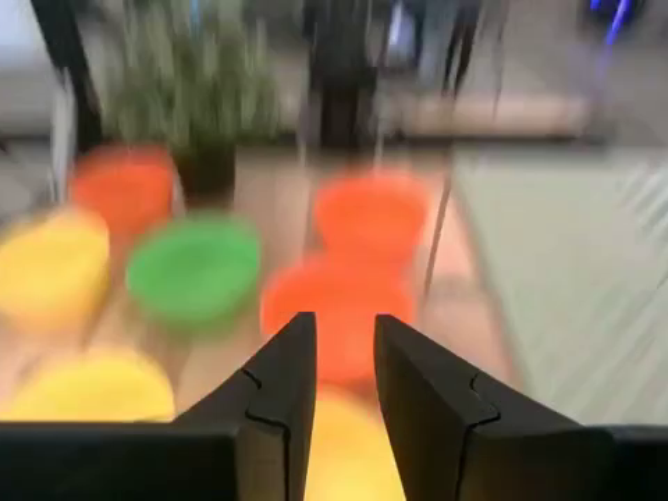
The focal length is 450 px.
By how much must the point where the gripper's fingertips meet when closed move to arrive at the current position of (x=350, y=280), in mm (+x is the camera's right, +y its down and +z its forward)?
(10, 6, 282)

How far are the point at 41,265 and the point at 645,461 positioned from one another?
50.9cm

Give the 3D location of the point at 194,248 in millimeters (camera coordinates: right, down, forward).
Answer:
(-141, -2, 447)

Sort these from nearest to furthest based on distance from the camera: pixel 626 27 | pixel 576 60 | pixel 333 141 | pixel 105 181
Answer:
1. pixel 105 181
2. pixel 333 141
3. pixel 576 60
4. pixel 626 27

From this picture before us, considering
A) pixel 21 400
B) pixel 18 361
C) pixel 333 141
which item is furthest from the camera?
pixel 333 141

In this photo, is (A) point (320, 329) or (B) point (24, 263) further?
(B) point (24, 263)

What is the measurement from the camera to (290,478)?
0.203 feet

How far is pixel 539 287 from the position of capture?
1.438ft

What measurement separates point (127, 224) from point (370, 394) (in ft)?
1.071

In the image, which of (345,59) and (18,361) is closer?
(18,361)

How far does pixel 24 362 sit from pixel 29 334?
1.24 inches

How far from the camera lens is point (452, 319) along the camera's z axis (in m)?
0.405

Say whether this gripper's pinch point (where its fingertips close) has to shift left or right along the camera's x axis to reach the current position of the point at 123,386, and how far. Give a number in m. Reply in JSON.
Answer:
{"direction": "left", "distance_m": 0.155}

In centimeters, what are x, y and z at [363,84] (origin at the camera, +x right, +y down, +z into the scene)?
(3.7, -21.3, 58.7)

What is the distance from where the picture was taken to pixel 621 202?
55.3 centimetres

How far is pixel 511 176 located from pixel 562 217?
97mm

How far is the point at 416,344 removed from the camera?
8.8 centimetres

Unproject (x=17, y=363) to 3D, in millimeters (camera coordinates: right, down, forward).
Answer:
(-262, 94, 353)

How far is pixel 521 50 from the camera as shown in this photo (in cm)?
298.1

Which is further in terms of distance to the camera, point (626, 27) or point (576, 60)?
point (626, 27)

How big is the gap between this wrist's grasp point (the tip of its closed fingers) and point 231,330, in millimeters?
298

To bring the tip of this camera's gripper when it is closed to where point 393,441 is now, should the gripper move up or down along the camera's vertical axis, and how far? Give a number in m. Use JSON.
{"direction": "down", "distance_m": 0.018}

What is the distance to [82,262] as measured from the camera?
44.5cm

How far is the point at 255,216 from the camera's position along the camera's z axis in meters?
0.525

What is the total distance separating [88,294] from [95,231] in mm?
71

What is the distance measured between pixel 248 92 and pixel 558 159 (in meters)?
0.434

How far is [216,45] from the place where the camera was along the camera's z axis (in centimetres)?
43.9
